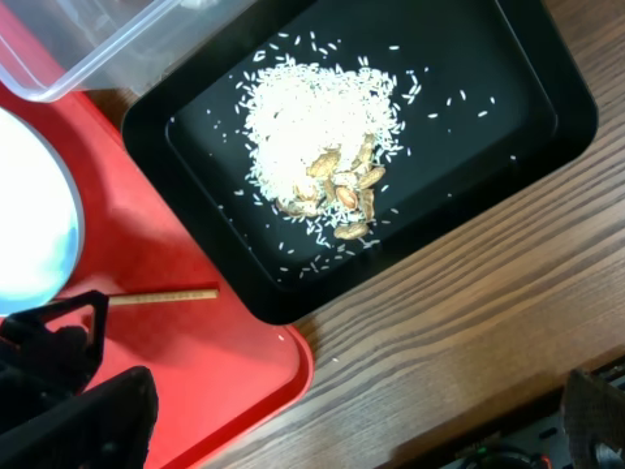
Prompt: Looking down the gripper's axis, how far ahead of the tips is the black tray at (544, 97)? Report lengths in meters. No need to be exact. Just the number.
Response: 0.23

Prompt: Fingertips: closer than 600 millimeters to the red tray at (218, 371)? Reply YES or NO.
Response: YES

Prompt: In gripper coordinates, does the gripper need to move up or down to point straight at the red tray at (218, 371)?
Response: down

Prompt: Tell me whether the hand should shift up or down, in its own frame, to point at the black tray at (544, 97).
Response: up

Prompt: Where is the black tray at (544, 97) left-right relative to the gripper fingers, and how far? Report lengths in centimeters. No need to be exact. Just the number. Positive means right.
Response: +13

